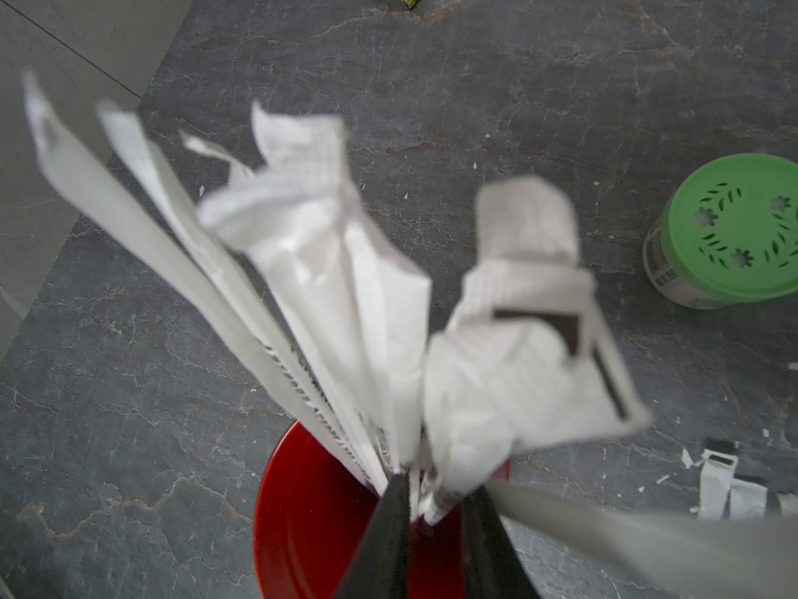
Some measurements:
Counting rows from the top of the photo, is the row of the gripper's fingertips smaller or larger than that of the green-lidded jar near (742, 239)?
The row number is larger for the gripper's fingertips.
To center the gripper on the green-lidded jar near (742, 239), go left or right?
Easy: right.
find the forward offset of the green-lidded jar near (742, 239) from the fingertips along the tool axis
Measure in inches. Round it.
4 inches or so.
